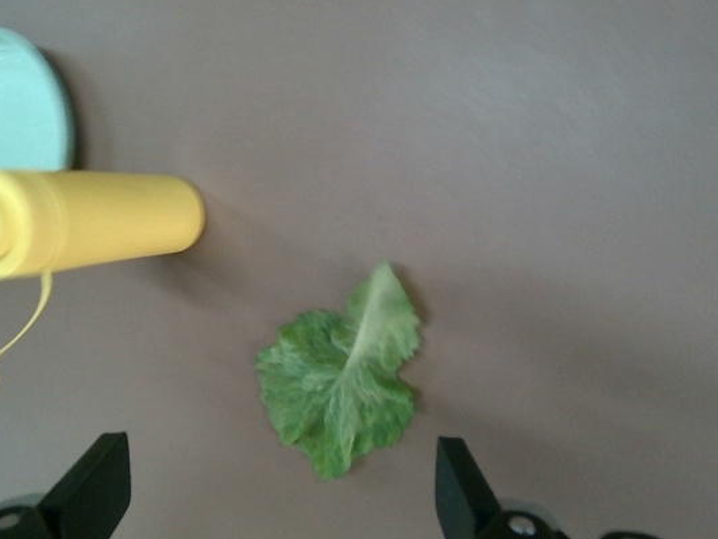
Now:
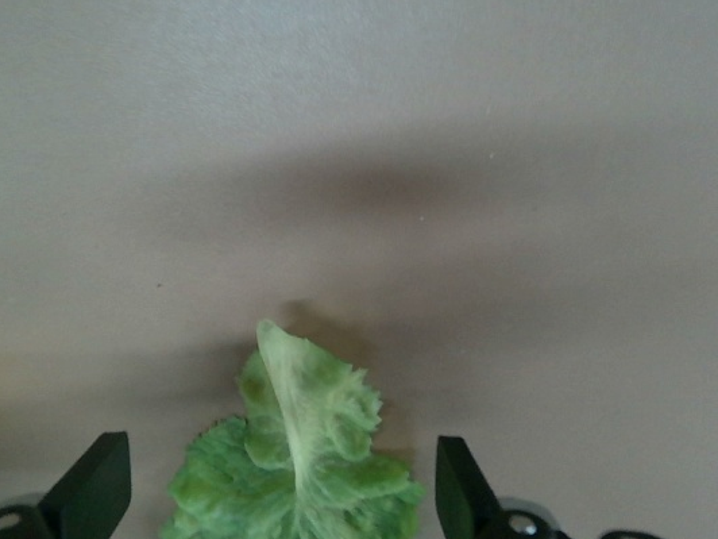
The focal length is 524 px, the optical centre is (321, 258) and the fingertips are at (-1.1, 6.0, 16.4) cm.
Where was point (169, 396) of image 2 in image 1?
[306, 281]
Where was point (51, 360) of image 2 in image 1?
[259, 226]
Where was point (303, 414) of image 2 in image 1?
[374, 322]
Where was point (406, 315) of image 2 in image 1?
[461, 305]
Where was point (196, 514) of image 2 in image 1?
[285, 349]
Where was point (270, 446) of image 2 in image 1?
[345, 336]
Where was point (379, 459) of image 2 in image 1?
[399, 383]
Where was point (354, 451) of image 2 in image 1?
[388, 363]
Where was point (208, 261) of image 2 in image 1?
[370, 218]
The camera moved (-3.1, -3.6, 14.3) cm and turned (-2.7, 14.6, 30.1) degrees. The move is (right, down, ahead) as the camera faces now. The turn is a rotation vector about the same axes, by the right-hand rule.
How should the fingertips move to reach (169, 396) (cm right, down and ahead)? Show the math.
In image 1: (306, 281)
Lens distortion: small
Corrected for the turn = (306, 281) rotated by (2.7, -14.6, -30.1) degrees = (183, 298)
Disparity in y = 298 - 396 = -98 px
Pixels from centre = 298 - 258 = 40 px
Depth = (focal length * move down - pixels from centre * move ahead) / disparity = (524 * (-3.6) - 40 * 14.3) / (-98) = (-1886.4 - 572) / (-98) = -2458.4 / (-98) = 25.1 cm
Right of the camera = (x - centre x) * depth / focal length = (169 - 321) * 25.1 / 524 = -7.3 cm
Down from the camera = (y - centre y) * depth / focal length = (396 - 258) * 25.1 / 524 = 6.6 cm
Offset = (right, down, depth) - fingertips = (-7.3, 6.6, 25.1) - (-1.1, 6.0, 16.4) = (-6.2, 0.6, 8.7) cm
Would closing now pinch that exact spot? no
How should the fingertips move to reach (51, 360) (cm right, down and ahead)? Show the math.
In image 1: (259, 226)
Lens distortion: small
Corrected for the turn = (259, 226) rotated by (2.7, -14.6, -30.1) degrees = (107, 273)
Disparity in y = 273 - 360 = -87 px
Pixels from centre = 273 - 258 = 15 px
Depth = (focal length * move down - pixels from centre * move ahead) / disparity = (524 * (-3.6) - 15 * 14.3) / (-87) = (-1886.4 - 214.5) / (-87) = -2100.9 / (-87) = 24.1 cm
Right of the camera = (x - centre x) * depth / focal length = (51 - 321) * 24.1 / 524 = -12.4 cm
Down from the camera = (y - centre y) * depth / focal length = (360 - 258) * 24.1 / 524 = 4.7 cm
Offset = (right, down, depth) - fingertips = (-12.4, 4.7, 24.1) - (-1.1, 6.0, 16.4) = (-11.3, -1.3, 7.7) cm
Would closing now pinch that exact spot? no
